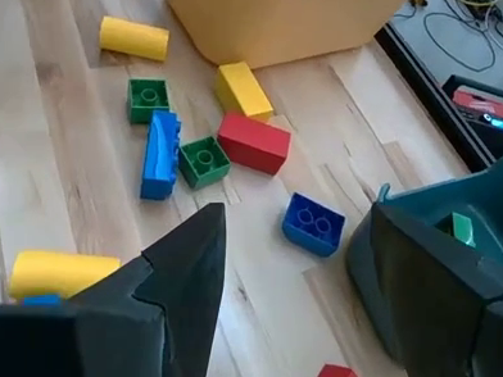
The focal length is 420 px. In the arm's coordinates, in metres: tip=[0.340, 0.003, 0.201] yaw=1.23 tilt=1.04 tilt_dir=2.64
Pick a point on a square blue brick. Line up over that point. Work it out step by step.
Square blue brick: pixel (313, 223)
Spot straight below the gripper: (185, 366)
Offset right in the image: about 0.090 m
Offset up in the image: about 0.106 m
Image right, in the arm's axes = (cos(yaw), sin(yaw)) = (cos(1.23), sin(1.23)) = (0.334, 0.942)
Image up, in the arm's axes = (-sin(yaw), cos(yaw)) = (-0.942, 0.334)
Move = offset right * image right + offset up * image up = 0.090 * (0.334, 0.942) + 0.106 * (-0.942, 0.334) = (-0.070, 0.120) m
Target = tip + move = (0.340, 0.003) + (-0.070, 0.120) = (0.270, 0.123) m
Distance to move = sqrt((-0.070)^2 + 0.120^2) = 0.139 m
Lined up before moving (within 0.02 m)? 0.139 >= 0.02, so no
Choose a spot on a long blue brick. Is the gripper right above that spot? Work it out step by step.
Long blue brick: pixel (161, 154)
Spot straight below the gripper: (185, 366)
Offset right in the image: about -0.038 m
Offset up in the image: about 0.134 m
Image right, in the arm's axes = (cos(yaw), sin(yaw)) = (cos(1.23), sin(1.23)) = (0.334, 0.942)
Image up, in the arm's axes = (-sin(yaw), cos(yaw)) = (-0.942, 0.334)
Move = offset right * image right + offset up * image up = -0.038 * (0.334, 0.942) + 0.134 * (-0.942, 0.334) = (-0.139, 0.009) m
Target = tip + move = (0.340, 0.003) + (-0.139, 0.009) = (0.201, 0.012) m
Distance to move = sqrt((-0.139)^2 + 0.009^2) = 0.139 m
Lined up (within 0.02 m)? 0.139 >= 0.02, so no
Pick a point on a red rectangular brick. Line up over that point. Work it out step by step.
Red rectangular brick: pixel (253, 142)
Spot straight below the gripper: (185, 366)
Offset right in the image: about 0.034 m
Offset up in the image: about 0.165 m
Image right, in the arm's axes = (cos(yaw), sin(yaw)) = (cos(1.23), sin(1.23)) = (0.334, 0.942)
Image up, in the arm's axes = (-sin(yaw), cos(yaw)) = (-0.942, 0.334)
Move = offset right * image right + offset up * image up = 0.034 * (0.334, 0.942) + 0.165 * (-0.942, 0.334) = (-0.144, 0.087) m
Target = tip + move = (0.340, 0.003) + (-0.144, 0.087) = (0.196, 0.090) m
Distance to move = sqrt((-0.144)^2 + 0.087^2) = 0.168 m
Lined up before moving (within 0.02 m)? 0.168 >= 0.02, so no
